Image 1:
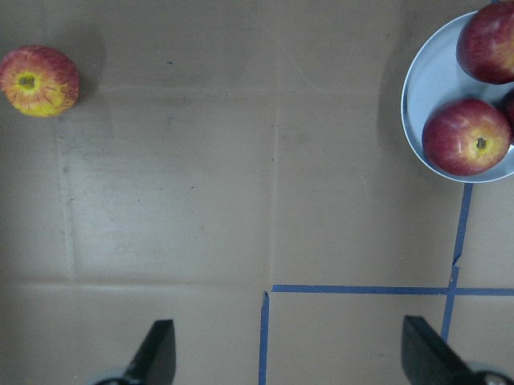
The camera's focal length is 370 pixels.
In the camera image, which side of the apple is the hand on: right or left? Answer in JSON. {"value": "right"}
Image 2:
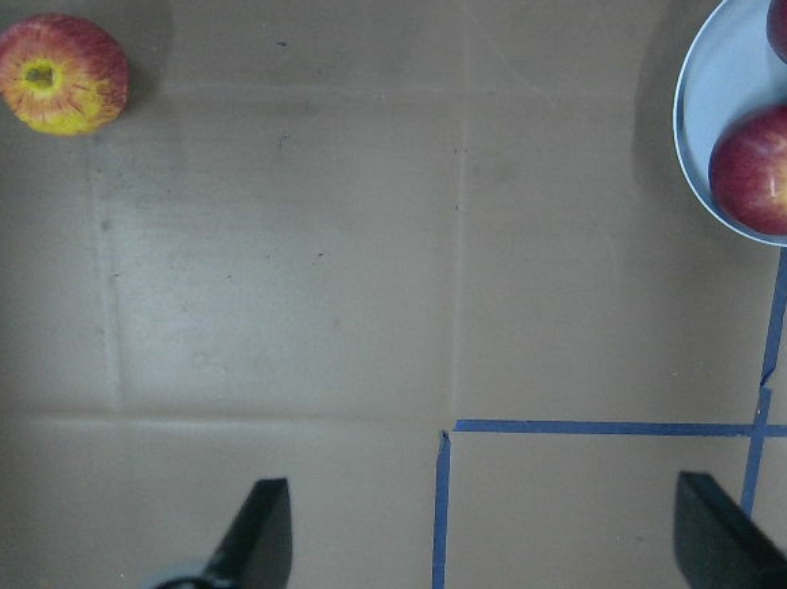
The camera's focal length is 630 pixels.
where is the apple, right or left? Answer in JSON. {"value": "left"}
